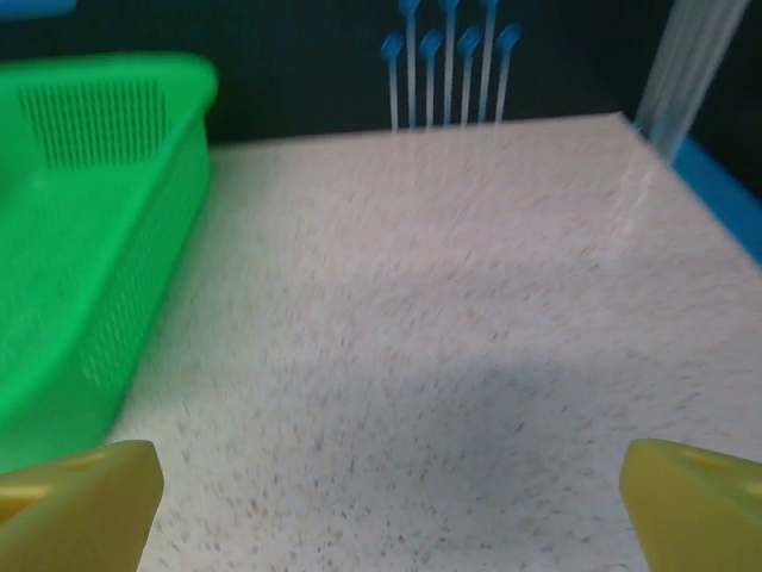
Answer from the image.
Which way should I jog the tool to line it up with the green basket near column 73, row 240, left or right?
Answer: left
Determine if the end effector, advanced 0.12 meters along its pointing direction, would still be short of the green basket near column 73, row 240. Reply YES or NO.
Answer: YES
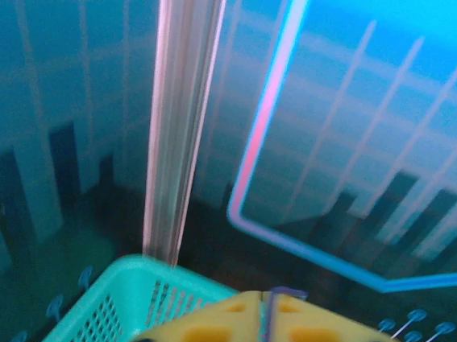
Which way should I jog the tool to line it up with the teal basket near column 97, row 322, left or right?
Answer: left
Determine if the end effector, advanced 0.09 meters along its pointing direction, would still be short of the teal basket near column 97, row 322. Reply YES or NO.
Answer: YES
